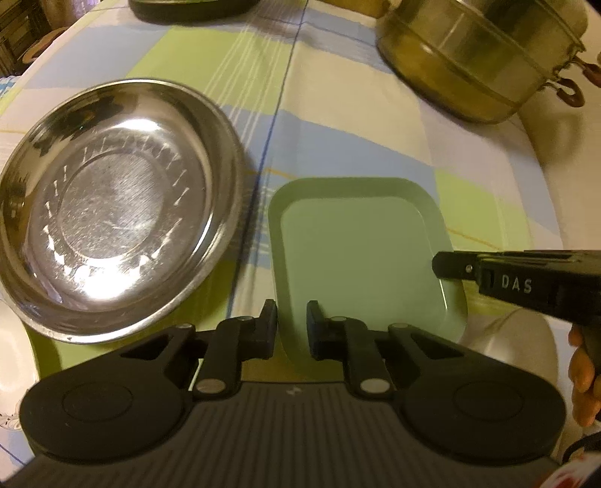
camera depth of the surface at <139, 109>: 19.0 cm
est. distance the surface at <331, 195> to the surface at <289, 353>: 11.4 cm
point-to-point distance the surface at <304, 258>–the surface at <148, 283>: 10.3 cm
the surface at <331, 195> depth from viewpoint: 20.2 cm
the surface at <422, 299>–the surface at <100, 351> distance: 22.6 cm
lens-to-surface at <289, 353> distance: 15.4 cm
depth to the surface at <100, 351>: 14.3 cm
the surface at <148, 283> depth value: 16.1 cm
